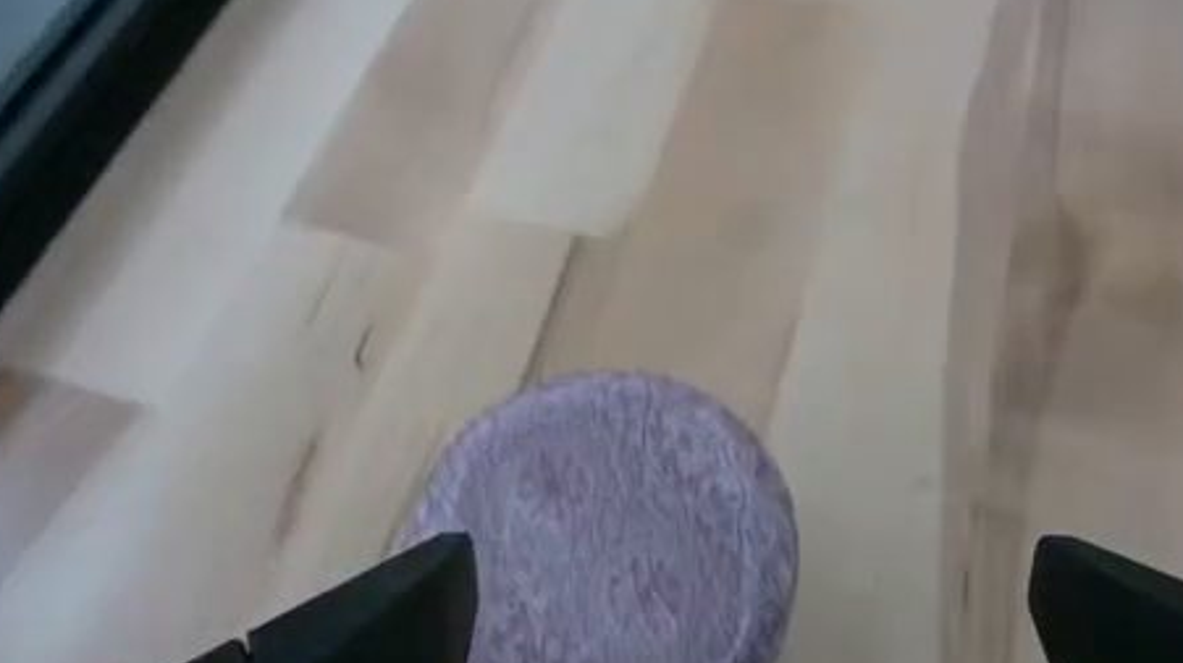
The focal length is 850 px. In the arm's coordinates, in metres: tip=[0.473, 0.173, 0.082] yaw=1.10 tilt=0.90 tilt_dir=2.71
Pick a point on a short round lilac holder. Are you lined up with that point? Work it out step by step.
Short round lilac holder: pixel (607, 564)
Spot straight below the gripper: (757, 610)
Gap right in the picture ~ -0.021 m
Gap up in the picture ~ 0.006 m
Picture right, in the arm's axes = (cos(yaw), sin(yaw)) = (cos(1.10), sin(1.10)) = (0.454, 0.891)
Picture up, in the arm's axes = (-sin(yaw), cos(yaw)) = (-0.891, 0.454)
Move = gap right * picture right + gap up * picture up = -0.021 * (0.454, 0.891) + 0.006 * (-0.891, 0.454) = (-0.015, -0.016) m
Goal = tip + move = (0.473, 0.173) + (-0.015, -0.016) = (0.458, 0.157) m
Length of the move = sqrt((-0.015)**2 + (-0.016)**2) = 0.022 m
Lined up (within 0.02 m)? 0.022 >= 0.02, so no
